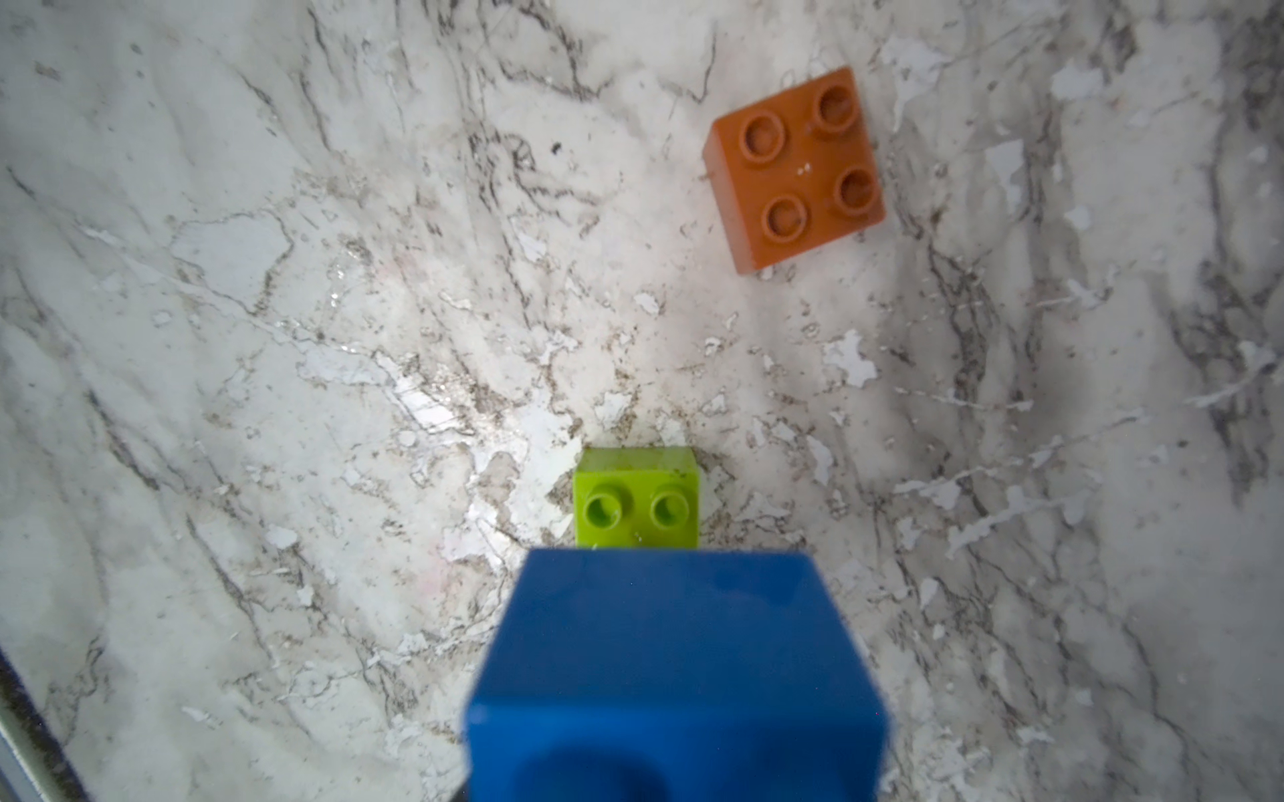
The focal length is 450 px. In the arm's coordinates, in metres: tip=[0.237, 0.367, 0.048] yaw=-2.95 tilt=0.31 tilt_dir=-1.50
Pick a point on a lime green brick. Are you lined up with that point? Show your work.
Lime green brick: pixel (635, 486)
Spot straight below the gripper: (642, 555)
Offset right in the image ~ -0.003 m
Offset up in the image ~ 0.028 m
Image right, in the arm's axes = (cos(yaw), sin(yaw)) = (cos(-2.95), sin(-2.95)) = (-0.982, -0.190)
Image up, in the arm's axes = (-sin(yaw), cos(yaw)) = (0.190, -0.982)
Move = offset right * image right + offset up * image up = -0.003 * (-0.982, -0.190) + 0.028 * (0.190, -0.982) = (0.008, -0.027) m
Target = tip + move = (0.237, 0.367) + (0.008, -0.027) = (0.245, 0.340) m
Length of the move = sqrt(0.008**2 + (-0.027)**2) = 0.028 m
Lined up (within 0.02 m)? 0.028 >= 0.02, so no
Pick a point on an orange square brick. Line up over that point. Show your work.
Orange square brick: pixel (791, 168)
Spot straight below the gripper: (642, 555)
Offset right in the image ~ 0.032 m
Offset up in the image ~ 0.097 m
Image right, in the arm's axes = (cos(yaw), sin(yaw)) = (cos(-2.95), sin(-2.95)) = (-0.982, -0.190)
Image up, in the arm's axes = (-sin(yaw), cos(yaw)) = (0.190, -0.982)
Move = offset right * image right + offset up * image up = 0.032 * (-0.982, -0.190) + 0.097 * (0.190, -0.982) = (-0.013, -0.101) m
Target = tip + move = (0.237, 0.367) + (-0.013, -0.101) = (0.224, 0.266) m
Length of the move = sqrt((-0.013)**2 + (-0.101)**2) = 0.102 m
Lined up already (within 0.02 m)? 0.102 >= 0.02, so no
